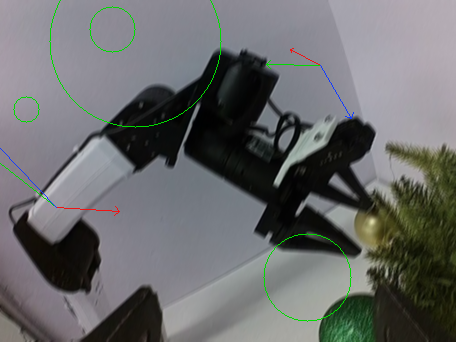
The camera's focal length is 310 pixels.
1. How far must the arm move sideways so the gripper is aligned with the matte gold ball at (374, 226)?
It's 12.9 cm right.
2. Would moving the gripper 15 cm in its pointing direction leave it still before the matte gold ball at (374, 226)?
yes
